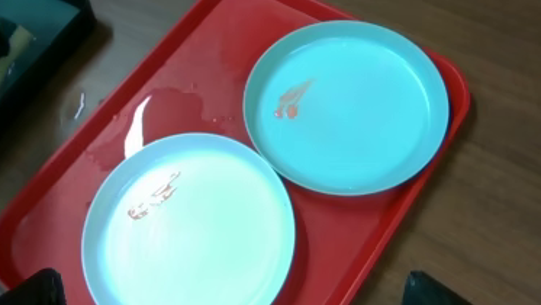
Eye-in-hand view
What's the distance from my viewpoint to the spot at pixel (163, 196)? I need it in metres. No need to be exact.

0.43 metres

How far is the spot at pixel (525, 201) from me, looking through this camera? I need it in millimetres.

409 millimetres

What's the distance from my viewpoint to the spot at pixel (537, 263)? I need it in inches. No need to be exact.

15 inches

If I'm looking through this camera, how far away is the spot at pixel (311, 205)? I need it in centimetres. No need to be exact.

42 centimetres

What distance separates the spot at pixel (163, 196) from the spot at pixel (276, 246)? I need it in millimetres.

112 millimetres

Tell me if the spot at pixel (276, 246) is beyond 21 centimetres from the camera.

yep

